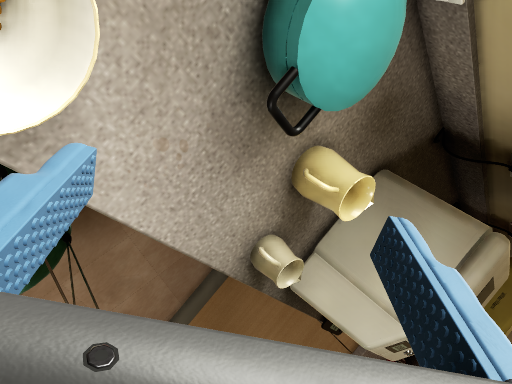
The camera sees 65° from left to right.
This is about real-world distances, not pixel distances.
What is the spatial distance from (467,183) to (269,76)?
894 mm

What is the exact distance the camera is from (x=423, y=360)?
0.373 feet

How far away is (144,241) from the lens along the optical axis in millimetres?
1838

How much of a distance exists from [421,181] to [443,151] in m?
0.10

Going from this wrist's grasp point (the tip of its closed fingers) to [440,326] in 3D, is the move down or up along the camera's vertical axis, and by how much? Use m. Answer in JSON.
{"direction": "down", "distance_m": 0.032}

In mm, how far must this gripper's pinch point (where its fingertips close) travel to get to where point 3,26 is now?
351

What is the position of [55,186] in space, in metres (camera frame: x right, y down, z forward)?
(-0.056, -0.002, 0.112)

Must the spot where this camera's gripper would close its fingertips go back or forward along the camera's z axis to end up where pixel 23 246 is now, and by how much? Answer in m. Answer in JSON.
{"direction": "back", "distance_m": 0.056}

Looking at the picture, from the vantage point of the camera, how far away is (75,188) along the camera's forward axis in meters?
0.12

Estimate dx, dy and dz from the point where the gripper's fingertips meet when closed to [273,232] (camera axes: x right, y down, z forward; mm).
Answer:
(40, 76, 648)

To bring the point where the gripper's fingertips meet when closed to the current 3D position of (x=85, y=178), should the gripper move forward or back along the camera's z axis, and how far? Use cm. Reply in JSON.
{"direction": "back", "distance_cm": 2.0}

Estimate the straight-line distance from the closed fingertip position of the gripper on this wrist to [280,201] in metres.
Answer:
0.61

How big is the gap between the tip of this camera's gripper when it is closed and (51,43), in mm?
321

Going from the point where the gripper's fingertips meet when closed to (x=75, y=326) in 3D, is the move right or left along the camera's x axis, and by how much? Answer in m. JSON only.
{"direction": "left", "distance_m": 0.022}

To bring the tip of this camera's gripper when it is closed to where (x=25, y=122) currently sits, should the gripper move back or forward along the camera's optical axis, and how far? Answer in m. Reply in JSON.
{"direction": "forward", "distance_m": 0.194}

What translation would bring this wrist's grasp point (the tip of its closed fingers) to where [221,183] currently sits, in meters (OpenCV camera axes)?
(-0.051, -0.019, 0.491)

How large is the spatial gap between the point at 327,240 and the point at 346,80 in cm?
44.6

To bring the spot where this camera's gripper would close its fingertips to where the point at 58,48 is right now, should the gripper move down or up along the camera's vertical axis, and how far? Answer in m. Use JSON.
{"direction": "up", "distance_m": 0.139}

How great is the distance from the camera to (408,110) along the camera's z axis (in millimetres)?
885

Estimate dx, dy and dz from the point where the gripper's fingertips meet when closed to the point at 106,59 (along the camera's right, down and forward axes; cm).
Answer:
(-16.1, -15.2, 28.8)
